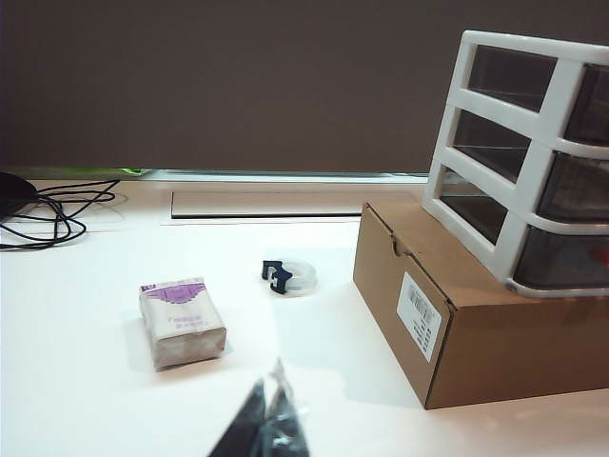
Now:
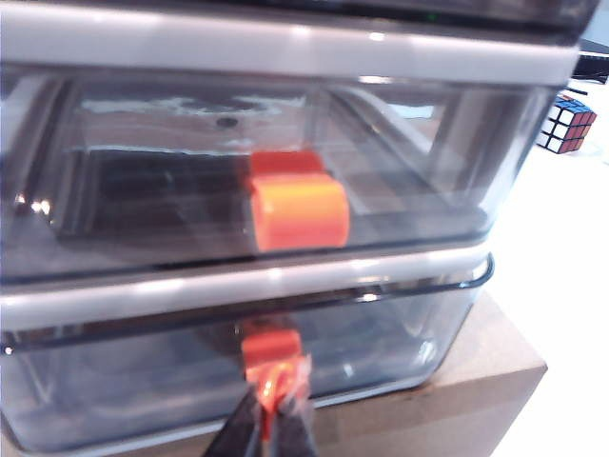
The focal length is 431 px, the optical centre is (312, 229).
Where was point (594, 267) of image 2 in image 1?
out of view
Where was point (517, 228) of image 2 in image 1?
out of view
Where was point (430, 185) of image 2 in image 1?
out of view
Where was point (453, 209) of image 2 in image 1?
out of view
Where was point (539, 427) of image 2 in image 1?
out of view
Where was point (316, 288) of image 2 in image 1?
out of view
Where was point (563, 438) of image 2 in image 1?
out of view
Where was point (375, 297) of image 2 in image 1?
out of view
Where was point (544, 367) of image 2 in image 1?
out of view
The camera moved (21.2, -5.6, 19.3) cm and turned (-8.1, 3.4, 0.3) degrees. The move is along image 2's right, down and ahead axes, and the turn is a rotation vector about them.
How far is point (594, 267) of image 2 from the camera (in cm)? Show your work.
Same point in image 1: out of view, so can't triangulate
Depth by eye: about 39.1 cm
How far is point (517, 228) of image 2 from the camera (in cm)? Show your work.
Same point in image 1: out of view, so can't triangulate
Depth by eye: about 43.0 cm
